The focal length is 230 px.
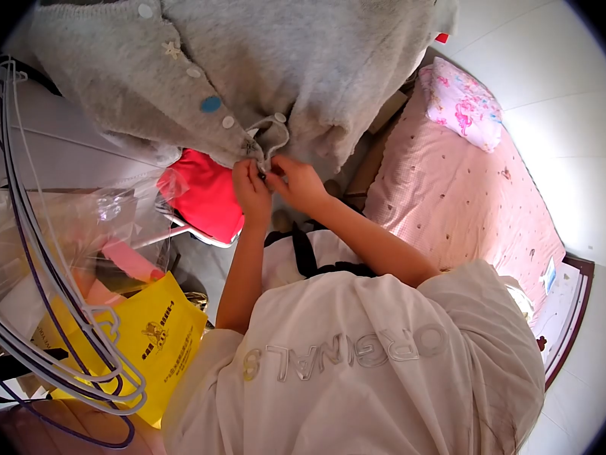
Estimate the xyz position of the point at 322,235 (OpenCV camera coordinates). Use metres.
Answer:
(0.037, 0.015, 0.447)

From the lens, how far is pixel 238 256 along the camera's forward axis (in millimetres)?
372

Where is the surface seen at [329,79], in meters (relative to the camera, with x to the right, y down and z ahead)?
(0.030, -0.168, 0.223)

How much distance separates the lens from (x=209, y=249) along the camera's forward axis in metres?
1.24

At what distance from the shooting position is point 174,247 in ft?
3.78

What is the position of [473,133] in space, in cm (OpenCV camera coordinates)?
(73.2, -41.6, 74.3)

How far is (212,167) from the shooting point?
799 mm

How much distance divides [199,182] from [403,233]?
0.74 metres

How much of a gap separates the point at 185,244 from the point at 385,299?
1228 mm

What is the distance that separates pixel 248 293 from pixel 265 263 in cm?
8.4

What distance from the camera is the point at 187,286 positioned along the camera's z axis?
1.18 m

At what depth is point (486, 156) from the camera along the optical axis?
81.4 centimetres

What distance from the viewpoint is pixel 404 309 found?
0.618 ft

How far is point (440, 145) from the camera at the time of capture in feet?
2.57

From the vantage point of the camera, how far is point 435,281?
26.8cm
